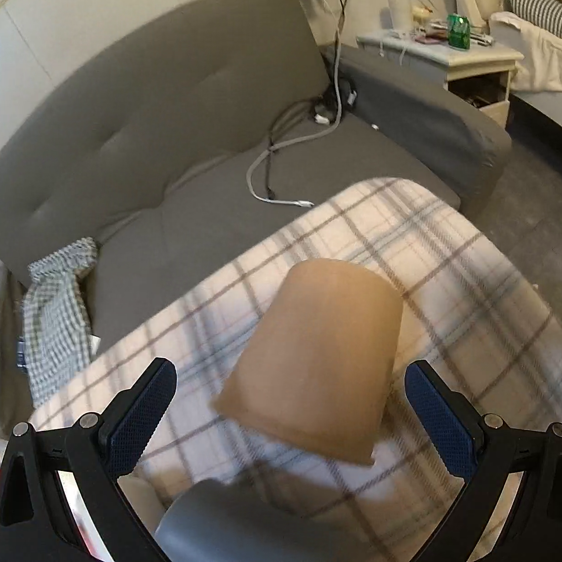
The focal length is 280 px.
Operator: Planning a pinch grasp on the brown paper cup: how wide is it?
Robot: approx. 7.0 centimetres
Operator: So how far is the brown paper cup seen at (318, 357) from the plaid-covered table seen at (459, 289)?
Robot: approx. 13.6 centimetres
